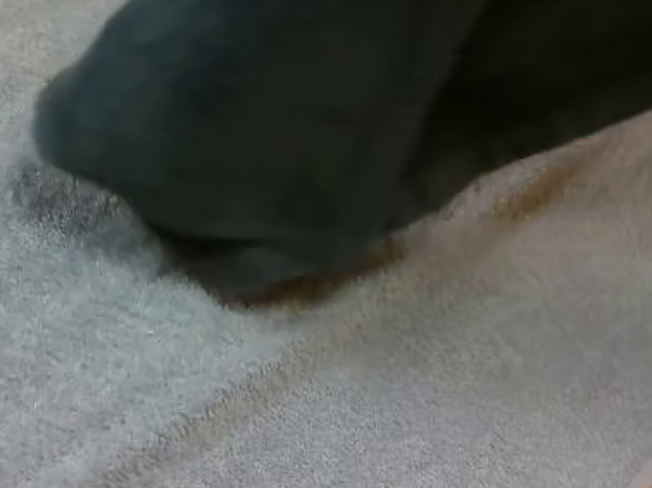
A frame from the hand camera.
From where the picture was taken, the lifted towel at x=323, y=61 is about 13.7 inches away.
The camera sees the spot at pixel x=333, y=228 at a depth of 16.1 inches.
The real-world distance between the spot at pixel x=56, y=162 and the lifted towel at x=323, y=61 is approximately 5.3 inches.
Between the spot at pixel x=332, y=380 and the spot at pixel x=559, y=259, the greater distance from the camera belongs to the spot at pixel x=559, y=259.
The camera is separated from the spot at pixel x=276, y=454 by 15.8 inches.
